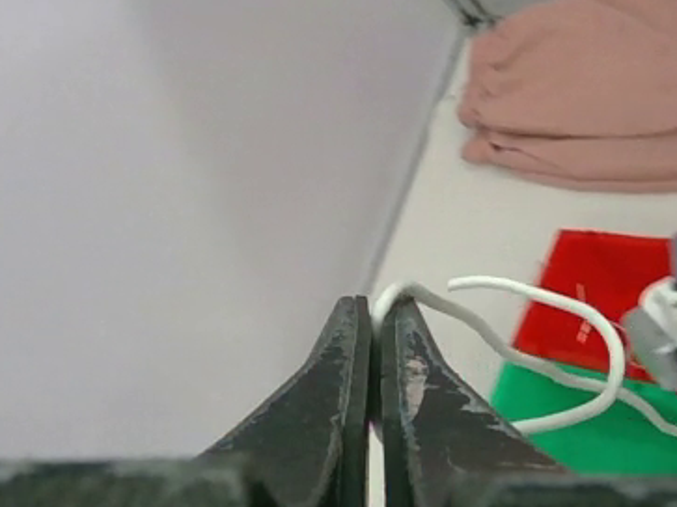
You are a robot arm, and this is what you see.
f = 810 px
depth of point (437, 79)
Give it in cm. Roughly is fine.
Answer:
Approximately 108 cm.
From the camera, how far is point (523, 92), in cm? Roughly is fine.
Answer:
Approximately 87 cm.
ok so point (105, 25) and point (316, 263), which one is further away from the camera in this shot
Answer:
Point (316, 263).
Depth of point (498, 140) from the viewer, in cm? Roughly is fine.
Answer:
Approximately 89 cm.
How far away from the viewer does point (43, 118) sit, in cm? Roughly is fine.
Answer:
Approximately 72 cm.
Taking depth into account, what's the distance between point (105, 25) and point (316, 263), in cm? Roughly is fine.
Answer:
Approximately 34 cm.
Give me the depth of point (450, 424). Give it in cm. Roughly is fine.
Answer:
Approximately 9 cm.
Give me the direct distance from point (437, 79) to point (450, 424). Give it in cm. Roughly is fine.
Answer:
Approximately 104 cm.
